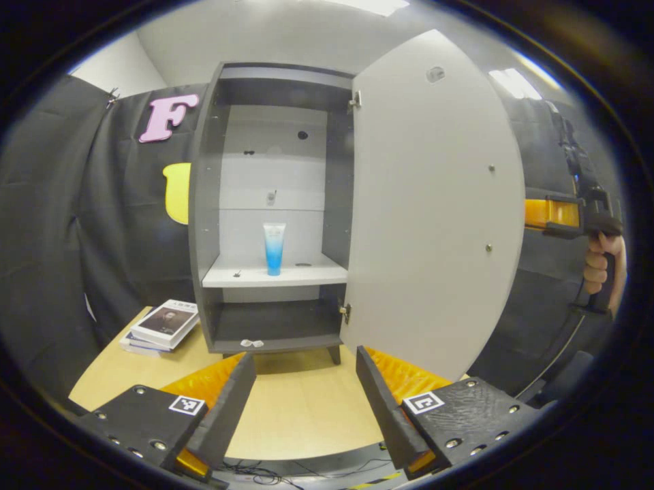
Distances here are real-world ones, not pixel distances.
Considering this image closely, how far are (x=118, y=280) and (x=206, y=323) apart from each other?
74.7 centimetres

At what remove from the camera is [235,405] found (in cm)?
8.1

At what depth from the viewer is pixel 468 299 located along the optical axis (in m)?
0.223

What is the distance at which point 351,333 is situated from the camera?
50.7cm

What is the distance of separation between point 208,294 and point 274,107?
783mm

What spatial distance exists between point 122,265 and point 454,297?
3.956ft

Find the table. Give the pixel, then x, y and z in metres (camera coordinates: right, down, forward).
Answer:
(298,409), at (-0.057, 0.471, 0.394)

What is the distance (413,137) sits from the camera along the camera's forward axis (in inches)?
11.69

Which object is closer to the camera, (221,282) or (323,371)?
(221,282)

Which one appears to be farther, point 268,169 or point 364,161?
point 268,169

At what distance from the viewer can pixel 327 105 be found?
2.092ft

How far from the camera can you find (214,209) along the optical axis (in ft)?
1.960

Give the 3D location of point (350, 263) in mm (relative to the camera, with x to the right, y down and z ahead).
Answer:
(58, 51, 523)

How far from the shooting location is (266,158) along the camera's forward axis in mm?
699

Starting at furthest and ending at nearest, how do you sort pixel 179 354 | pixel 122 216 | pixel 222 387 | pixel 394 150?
pixel 122 216 > pixel 179 354 > pixel 394 150 > pixel 222 387

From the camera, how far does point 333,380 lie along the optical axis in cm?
52.2

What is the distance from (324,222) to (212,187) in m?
0.412

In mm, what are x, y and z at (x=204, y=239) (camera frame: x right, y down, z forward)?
(-298, -17, 471)
